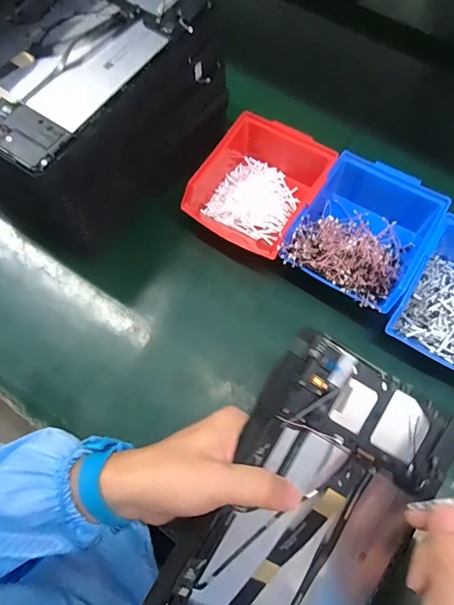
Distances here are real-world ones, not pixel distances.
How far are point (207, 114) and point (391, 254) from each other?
25.7cm

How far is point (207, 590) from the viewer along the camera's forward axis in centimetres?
26.3

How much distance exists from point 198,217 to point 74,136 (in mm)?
161

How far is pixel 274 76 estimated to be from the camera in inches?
38.58

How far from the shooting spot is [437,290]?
41.5cm

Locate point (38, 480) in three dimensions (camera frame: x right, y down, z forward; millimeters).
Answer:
(-133, 127, 283)

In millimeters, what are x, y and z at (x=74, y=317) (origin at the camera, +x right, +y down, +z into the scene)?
(-162, 15, 425)

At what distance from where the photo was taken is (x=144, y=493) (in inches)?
10.30

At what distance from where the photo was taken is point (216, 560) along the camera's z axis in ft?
0.868

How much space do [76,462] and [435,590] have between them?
243 millimetres

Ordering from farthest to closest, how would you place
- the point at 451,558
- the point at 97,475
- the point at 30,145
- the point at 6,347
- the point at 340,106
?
the point at 340,106 > the point at 6,347 > the point at 30,145 > the point at 97,475 > the point at 451,558

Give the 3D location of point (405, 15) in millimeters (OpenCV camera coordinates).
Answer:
(428, -691, 959)

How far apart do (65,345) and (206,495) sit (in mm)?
236

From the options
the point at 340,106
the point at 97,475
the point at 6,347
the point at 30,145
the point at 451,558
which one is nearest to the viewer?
the point at 451,558

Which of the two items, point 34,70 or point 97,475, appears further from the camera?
point 34,70

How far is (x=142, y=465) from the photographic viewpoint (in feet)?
0.896

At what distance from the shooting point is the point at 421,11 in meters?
0.942

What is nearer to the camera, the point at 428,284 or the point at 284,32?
the point at 428,284

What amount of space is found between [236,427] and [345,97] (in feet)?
3.292

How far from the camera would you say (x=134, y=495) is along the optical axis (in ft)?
0.862

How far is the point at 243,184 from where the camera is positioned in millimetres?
468

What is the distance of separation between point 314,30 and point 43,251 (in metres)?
0.829

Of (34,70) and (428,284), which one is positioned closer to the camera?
(34,70)
